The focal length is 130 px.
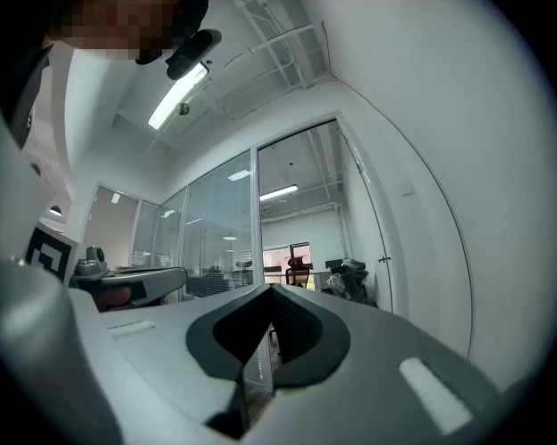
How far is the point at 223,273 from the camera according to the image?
1.236 m

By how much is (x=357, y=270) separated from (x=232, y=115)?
3.666m

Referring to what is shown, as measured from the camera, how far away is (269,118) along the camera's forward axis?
1.477 m

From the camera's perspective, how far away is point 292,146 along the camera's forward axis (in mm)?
3140

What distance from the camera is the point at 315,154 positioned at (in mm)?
3365

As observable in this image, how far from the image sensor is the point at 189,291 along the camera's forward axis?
1431mm

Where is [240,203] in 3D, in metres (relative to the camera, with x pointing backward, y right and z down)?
(-1.335, -0.391, -0.195)

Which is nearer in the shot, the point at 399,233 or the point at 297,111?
the point at 399,233

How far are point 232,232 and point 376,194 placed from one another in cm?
126.1

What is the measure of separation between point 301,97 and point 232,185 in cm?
143.2

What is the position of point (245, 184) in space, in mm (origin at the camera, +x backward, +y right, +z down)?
(-1364, -347, -399)

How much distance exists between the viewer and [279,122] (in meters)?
1.375

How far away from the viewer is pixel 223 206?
144.3cm

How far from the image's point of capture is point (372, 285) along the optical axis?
7.701 feet

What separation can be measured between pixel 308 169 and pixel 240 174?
310.5 centimetres

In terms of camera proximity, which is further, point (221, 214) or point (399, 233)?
point (221, 214)

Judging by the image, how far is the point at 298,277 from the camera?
2265mm

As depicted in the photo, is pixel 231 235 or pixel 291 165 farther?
pixel 291 165

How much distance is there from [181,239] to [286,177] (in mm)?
3604

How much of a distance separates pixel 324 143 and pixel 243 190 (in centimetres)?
277.2

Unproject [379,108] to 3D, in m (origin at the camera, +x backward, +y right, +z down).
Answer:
(-0.696, 0.780, -0.864)

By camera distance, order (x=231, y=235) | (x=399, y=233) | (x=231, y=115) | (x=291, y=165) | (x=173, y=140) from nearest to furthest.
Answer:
(x=399, y=233) < (x=231, y=235) < (x=231, y=115) < (x=173, y=140) < (x=291, y=165)

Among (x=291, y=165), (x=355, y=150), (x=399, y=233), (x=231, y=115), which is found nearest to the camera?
(x=399, y=233)
